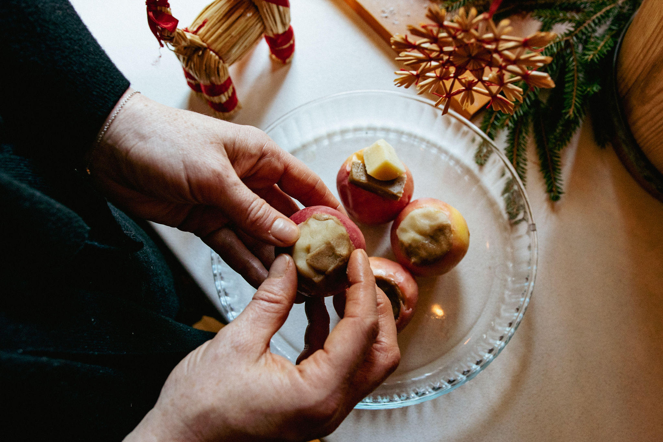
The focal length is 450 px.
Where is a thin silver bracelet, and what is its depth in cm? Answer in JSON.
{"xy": [110, 123], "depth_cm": 30.1}
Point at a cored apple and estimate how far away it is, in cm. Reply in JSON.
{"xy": [323, 250], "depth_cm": 31.0}
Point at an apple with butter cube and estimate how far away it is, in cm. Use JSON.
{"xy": [375, 184], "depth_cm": 37.4}
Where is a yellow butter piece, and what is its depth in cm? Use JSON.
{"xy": [382, 161], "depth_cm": 35.5}
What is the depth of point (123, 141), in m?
0.30
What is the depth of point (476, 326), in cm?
40.7
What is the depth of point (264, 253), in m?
0.39
